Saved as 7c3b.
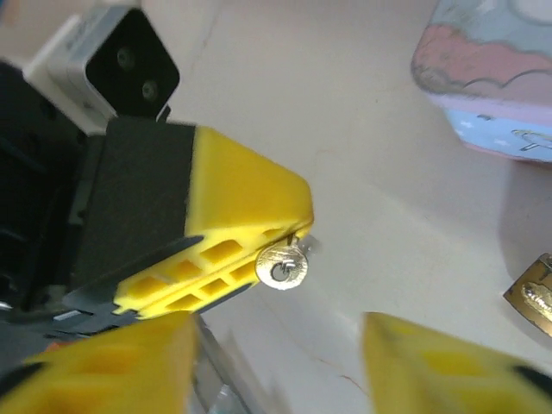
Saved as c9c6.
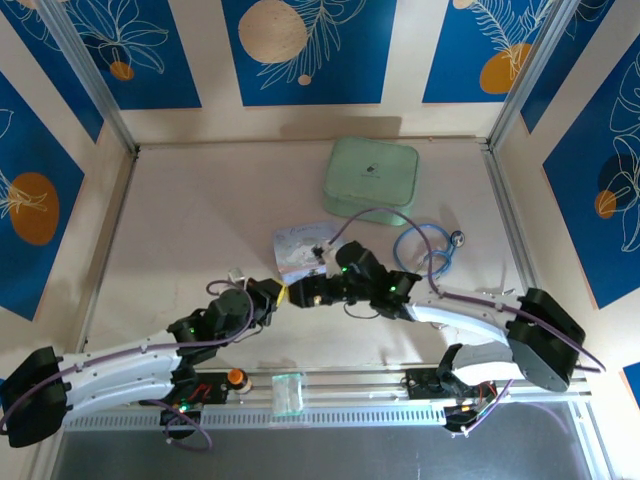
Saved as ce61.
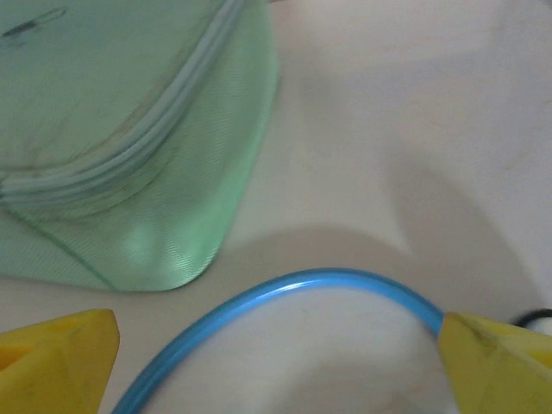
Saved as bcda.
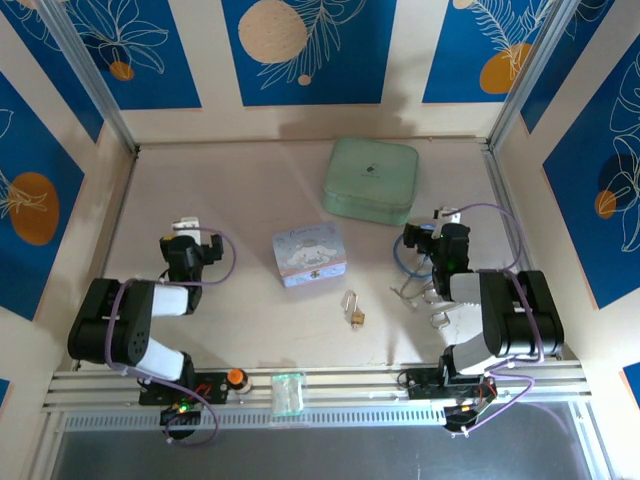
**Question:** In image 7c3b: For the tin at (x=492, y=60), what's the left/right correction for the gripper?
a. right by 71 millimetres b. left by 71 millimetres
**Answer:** a

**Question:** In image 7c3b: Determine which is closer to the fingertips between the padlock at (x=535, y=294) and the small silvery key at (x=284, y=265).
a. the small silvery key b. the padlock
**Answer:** a

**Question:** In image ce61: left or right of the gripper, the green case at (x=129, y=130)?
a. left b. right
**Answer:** a

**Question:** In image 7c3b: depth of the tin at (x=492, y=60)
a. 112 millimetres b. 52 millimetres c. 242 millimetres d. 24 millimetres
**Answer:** a

